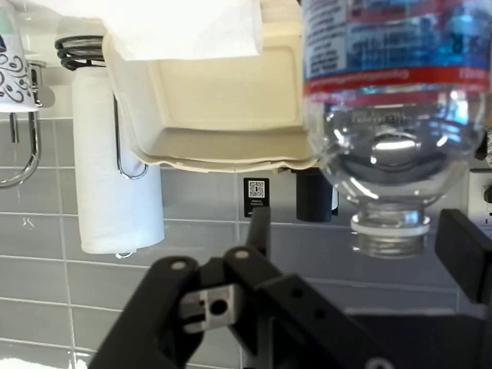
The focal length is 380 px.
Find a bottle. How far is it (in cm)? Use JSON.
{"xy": [397, 52], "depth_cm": 10.7}
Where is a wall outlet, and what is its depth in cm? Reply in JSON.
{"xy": [491, 217], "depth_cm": 59.7}
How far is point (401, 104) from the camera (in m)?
0.11
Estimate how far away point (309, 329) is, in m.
0.08
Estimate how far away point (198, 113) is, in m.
0.44
